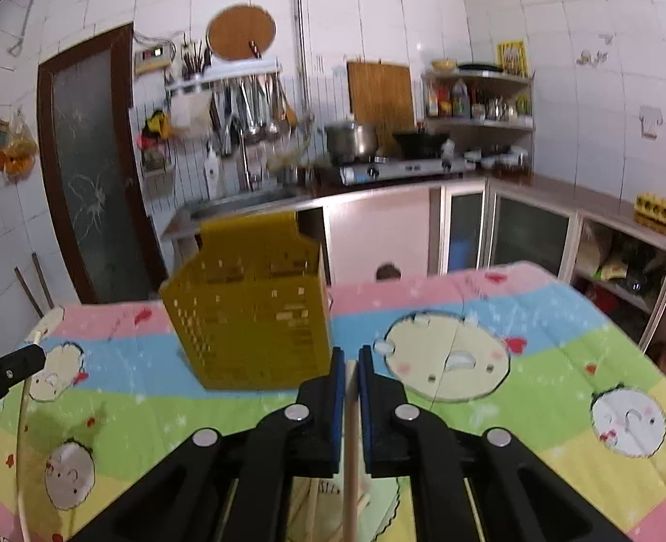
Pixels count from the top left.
Input: Which is nearest the camera out of the surface at (327, 308) and the surface at (358, 39)?
(a) the surface at (327, 308)
(b) the surface at (358, 39)
Output: a
Input: Work out how far the surface at (468, 127) is from the camera's viewpoint.
(a) 1.79 m
(b) 3.28 m
Output: a
Input: Say how far the surface at (149, 260) is from the surface at (468, 127).
(a) 17.99 m
(b) 4.48 m
(c) 8.98 m
(d) 2.23 m
Output: d
Input: Could you estimate how far the surface at (403, 207) is from the camera?
(a) 1.32 m
(b) 0.79 m
Output: a
Input: The surface at (403, 207) from the surface at (138, 135), distance?
(a) 2.78 m
(b) 1.97 m
(c) 0.99 m
(d) 1.40 m
Output: d
Input: What's the depth to the surface at (138, 135)?
(a) 0.55 m
(b) 0.25 m
(c) 1.18 m
Output: c
Input: How far into the scene is the surface at (149, 260), counting from the camera?
(a) 2.27 m
(b) 0.59 m
(c) 0.93 m
(d) 1.45 m
Output: d
